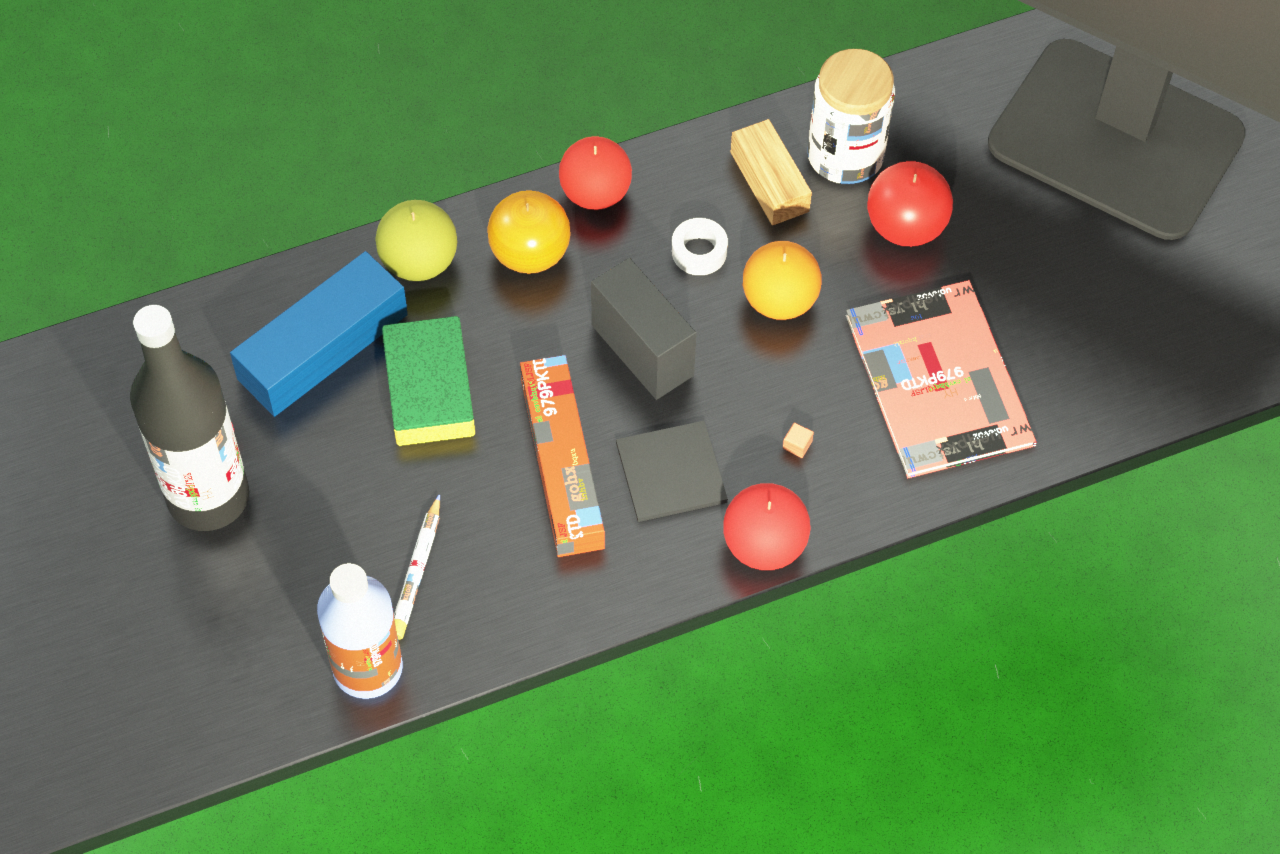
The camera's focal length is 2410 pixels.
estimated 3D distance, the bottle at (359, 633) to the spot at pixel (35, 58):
1.6 meters.
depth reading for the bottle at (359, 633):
2.0 meters.
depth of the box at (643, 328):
2.2 meters.
